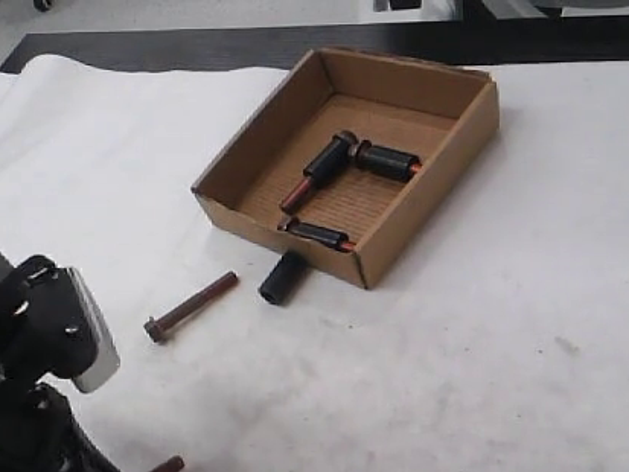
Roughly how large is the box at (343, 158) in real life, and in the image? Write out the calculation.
Real size ≈ 16.9 cm
Endpoints: (273, 250), (420, 61)
Apparent size = sqrt((420 - 273)^2 + (250 - 61)^2) = 239 px
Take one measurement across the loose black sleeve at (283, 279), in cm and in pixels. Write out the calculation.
Real size ≈ 3.9 cm
Endpoints: (267, 302), (301, 255)
Apparent size = sqrt((301 - 267)^2 + (302 - 255)^2) = 58 px
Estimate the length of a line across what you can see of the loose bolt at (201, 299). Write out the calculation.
Real size ≈ 7.4 cm
Endpoints: (150, 334), (237, 276)
Apparent size = sqrt((237 - 150)^2 + (334 - 276)^2) = 105 px
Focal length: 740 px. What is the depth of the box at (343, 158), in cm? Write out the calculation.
Distance = focal length * real size / apparent size = 740 * 16.9 / 239 = 52.3 cm
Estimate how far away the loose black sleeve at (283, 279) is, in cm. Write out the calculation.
Distance = focal length * real size / apparent size = 740 * 3.9 / 58 = 49.8 cm
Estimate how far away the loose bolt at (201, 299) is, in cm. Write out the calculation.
Distance = focal length * real size / apparent size = 740 * 7.4 / 105 = 52.2 cm
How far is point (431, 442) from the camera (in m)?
0.404
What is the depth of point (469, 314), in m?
0.439
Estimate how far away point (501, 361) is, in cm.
41.5
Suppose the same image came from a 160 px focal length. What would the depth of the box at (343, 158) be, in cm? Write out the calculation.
Distance = focal length * real size / apparent size = 160 * 16.9 / 239 = 11.3 cm
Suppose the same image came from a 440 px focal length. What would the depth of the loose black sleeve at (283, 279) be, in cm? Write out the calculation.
Distance = focal length * real size / apparent size = 440 * 3.9 / 58 = 29.6 cm
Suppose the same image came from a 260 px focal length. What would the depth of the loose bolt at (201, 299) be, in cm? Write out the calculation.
Distance = focal length * real size / apparent size = 260 * 7.4 / 105 = 18.3 cm
